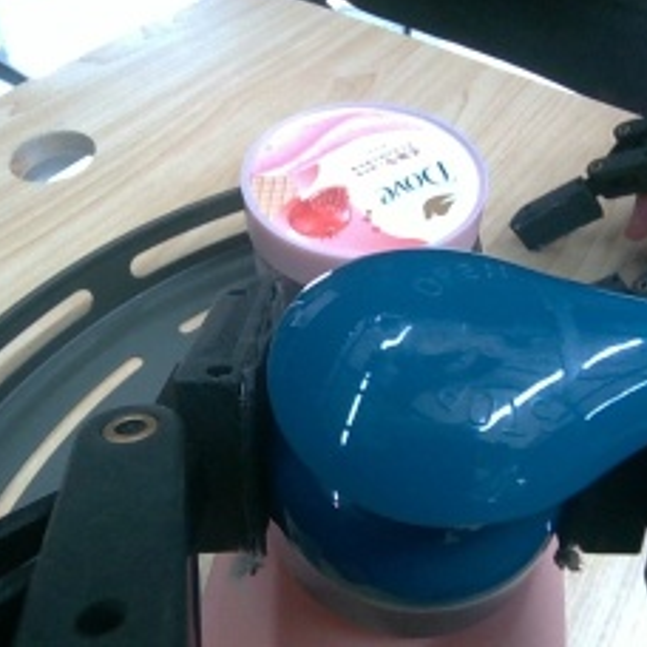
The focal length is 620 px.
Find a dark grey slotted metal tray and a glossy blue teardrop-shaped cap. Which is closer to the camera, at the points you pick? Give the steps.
Dark grey slotted metal tray: at (21, 378), depth: about 25.6 cm
Glossy blue teardrop-shaped cap: at (475, 393), depth: about 6.7 cm
Compare the depths: 6.7 < 25.6
Closer to the camera: glossy blue teardrop-shaped cap
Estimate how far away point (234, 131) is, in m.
0.383
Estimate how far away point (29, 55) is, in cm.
159.1
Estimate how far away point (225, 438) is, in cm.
7.6
